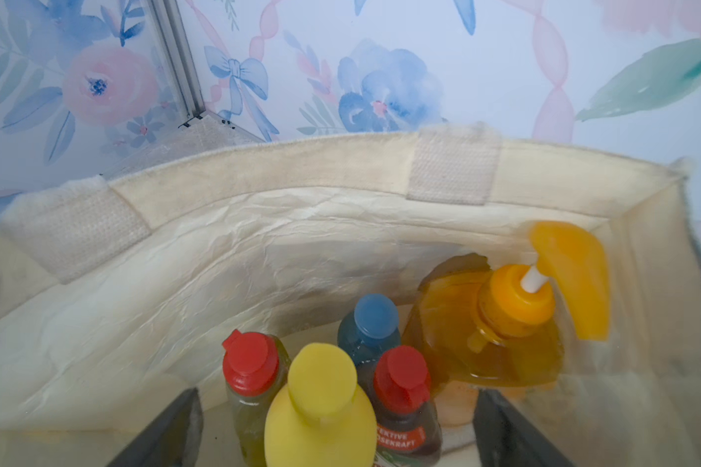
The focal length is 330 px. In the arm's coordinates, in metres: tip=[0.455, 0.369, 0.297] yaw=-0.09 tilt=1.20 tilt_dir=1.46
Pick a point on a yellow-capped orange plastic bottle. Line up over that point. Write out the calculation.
Yellow-capped orange plastic bottle: at (480, 326)
Where the gripper would land: (336, 453)
Offset right in the image ~ 0.090 m
Offset up in the image ~ 0.068 m
Image right, in the arm's axes = (cos(yaw), sin(yaw)) = (cos(-0.09), sin(-0.09)) = (0.996, -0.090)
Image up, in the arm's axes = (-sin(yaw), cos(yaw)) = (0.090, 0.996)
Move = offset right * image right + offset up * image up = 0.090 * (0.996, -0.090) + 0.068 * (0.090, 0.996) = (0.096, 0.060) m
Goal = tip + move = (0.455, 0.369) + (0.096, 0.060) = (0.551, 0.429) m
Length of the move = sqrt(0.096**2 + 0.060**2) = 0.113 m
Lined up already (within 0.02 m)? 0.113 >= 0.02, so no
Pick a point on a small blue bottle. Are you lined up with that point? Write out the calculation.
Small blue bottle: at (368, 334)
Where the gripper would land: (336, 453)
Offset right in the image ~ 0.023 m
Offset up in the image ~ 0.073 m
Image right, in the arm's axes = (cos(yaw), sin(yaw)) = (cos(-0.09), sin(-0.09)) = (0.996, -0.090)
Image up, in the arm's axes = (-sin(yaw), cos(yaw)) = (0.090, 0.996)
Move = offset right * image right + offset up * image up = 0.023 * (0.996, -0.090) + 0.073 * (0.090, 0.996) = (0.029, 0.071) m
Goal = tip + move = (0.455, 0.369) + (0.029, 0.071) = (0.484, 0.440) m
Length of the move = sqrt(0.029**2 + 0.071**2) = 0.077 m
Lined up (within 0.02 m)? 0.077 >= 0.02, so no
